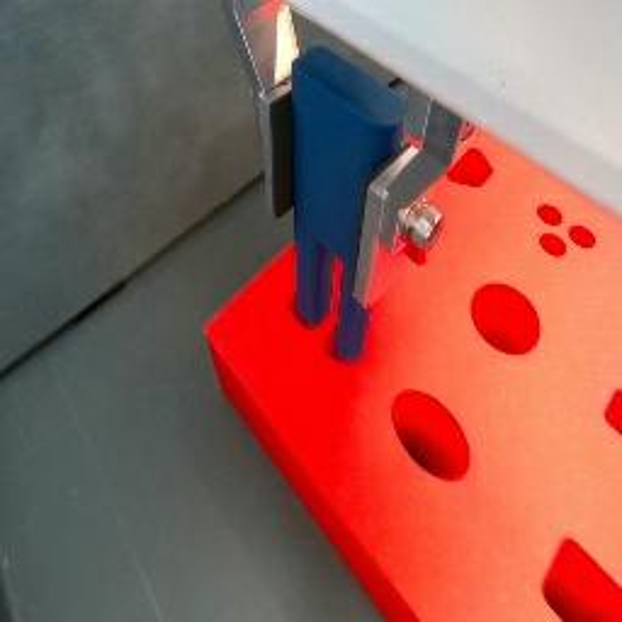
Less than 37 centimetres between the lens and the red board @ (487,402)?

yes

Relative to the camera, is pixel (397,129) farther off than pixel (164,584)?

no

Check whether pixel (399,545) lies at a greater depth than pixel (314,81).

yes

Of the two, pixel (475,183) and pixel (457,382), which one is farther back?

pixel (475,183)

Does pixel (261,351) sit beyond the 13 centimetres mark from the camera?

yes

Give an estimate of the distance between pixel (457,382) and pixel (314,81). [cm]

13

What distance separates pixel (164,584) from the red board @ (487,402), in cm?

17

